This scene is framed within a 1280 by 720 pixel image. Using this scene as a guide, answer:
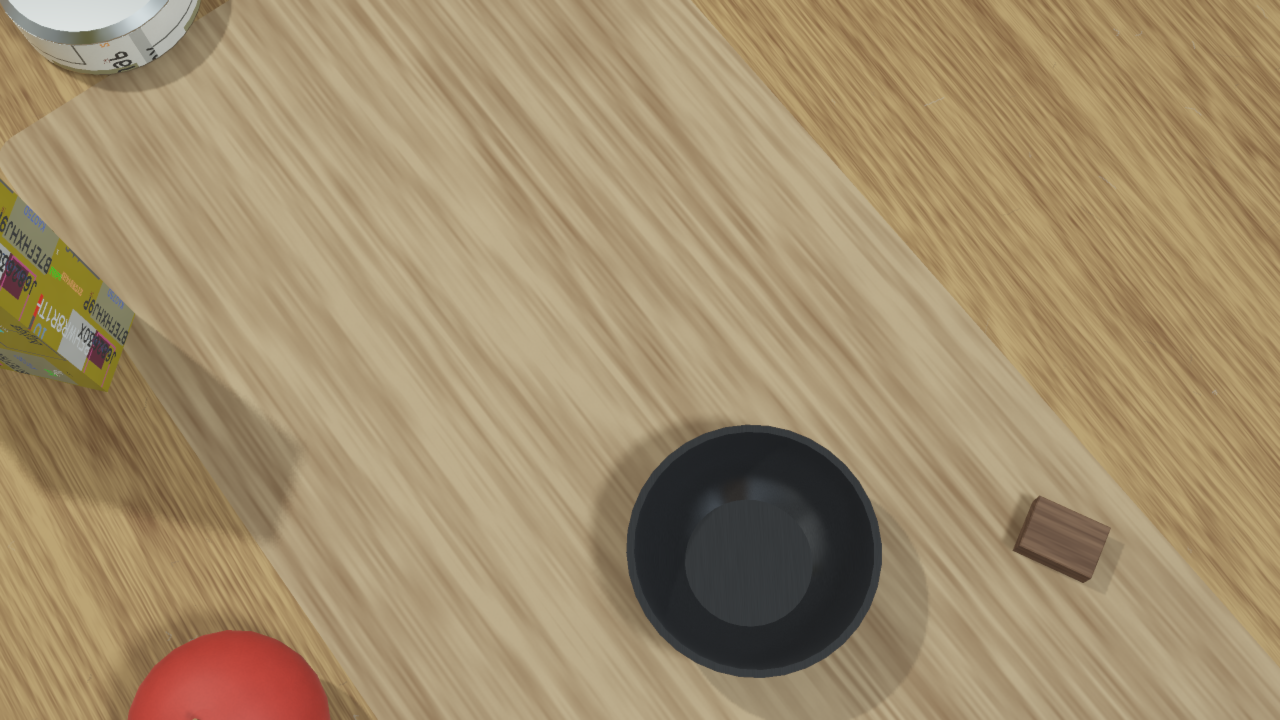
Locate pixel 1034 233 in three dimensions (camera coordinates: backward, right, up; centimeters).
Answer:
(-63.5, 17.2, 5.5)

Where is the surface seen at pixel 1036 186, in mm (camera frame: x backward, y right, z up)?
(-642, 175, 76)

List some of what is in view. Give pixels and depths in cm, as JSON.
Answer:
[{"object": "block", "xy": [1062, 539], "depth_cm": 58.0}]

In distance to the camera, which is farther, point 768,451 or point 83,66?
point 83,66

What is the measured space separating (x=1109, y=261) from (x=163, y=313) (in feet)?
1.34

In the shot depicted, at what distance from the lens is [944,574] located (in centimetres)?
58.9

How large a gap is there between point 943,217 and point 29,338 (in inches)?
14.86

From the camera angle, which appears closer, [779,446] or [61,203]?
[779,446]

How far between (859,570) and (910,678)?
50 millimetres

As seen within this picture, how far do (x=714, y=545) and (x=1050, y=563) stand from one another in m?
0.13

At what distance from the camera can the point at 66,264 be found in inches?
21.80

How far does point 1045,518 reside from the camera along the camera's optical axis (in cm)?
58.3

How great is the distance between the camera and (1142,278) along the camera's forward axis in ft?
2.06

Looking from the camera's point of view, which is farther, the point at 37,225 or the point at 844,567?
the point at 844,567

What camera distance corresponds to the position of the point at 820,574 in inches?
22.93

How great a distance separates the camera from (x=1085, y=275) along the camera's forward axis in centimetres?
62.9

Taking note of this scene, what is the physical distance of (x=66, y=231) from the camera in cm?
63.7

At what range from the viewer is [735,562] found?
23.09 inches
